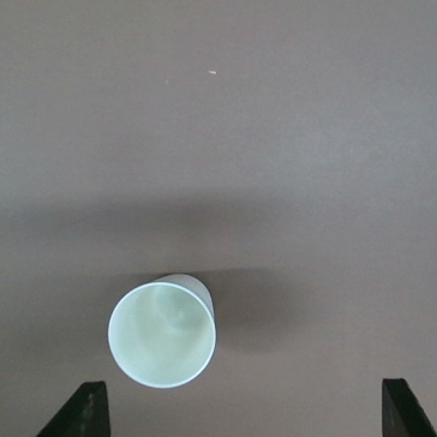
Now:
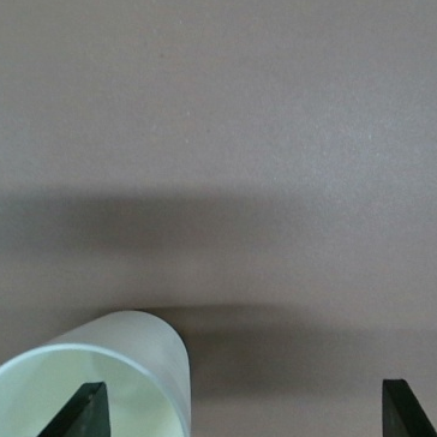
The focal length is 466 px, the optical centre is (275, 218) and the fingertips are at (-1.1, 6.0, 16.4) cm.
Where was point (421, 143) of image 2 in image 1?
[344, 170]
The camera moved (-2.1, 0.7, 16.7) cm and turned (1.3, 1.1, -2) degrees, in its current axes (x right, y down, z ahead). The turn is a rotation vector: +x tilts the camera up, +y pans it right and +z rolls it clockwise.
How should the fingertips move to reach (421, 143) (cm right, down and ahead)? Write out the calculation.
Match in image 1: (344, 170)
Lens distortion: small
Without the rotation = (344, 170) rotated by (-1.3, -1.1, 2) degrees = (336, 183)
Parallax in x = 336 - 421 = -85 px
Pixels from centre = 336 - 275 = 61 px
Depth = (focal length * move right - pixels from centre * move ahead) / parallax = (466 * (-2.1) - 61 * 16.7) / (-85) = (-978.6 - 1018.7) / (-85) = -1997.3 / (-85) = 23.5 cm
Right of the camera = (x - centre x) * depth / focal length = (421 - 275) * 23.5 / 466 = 7.4 cm
Down from the camera = (y - centre y) * depth / focal length = (143 - 218) * 23.5 / 466 = -3.8 cm
From the fingertips = (right, down, depth) - fingertips = (7.4, -3.8, 23.5) - (-1.1, 6.0, 16.4) = (8.5, -9.8, 7.1) cm
Is that point where the fingertips would close? no
